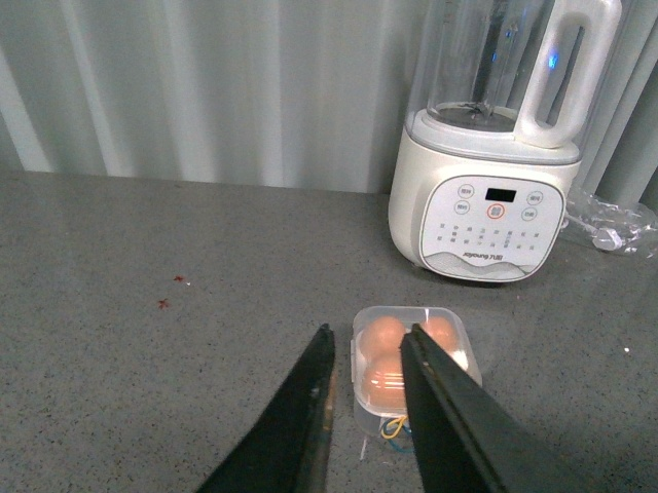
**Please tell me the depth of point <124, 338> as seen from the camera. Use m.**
0.402 m

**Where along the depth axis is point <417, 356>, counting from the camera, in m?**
0.085 m

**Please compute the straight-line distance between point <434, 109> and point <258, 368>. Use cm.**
36.5 cm

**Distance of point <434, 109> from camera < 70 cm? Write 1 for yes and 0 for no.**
1

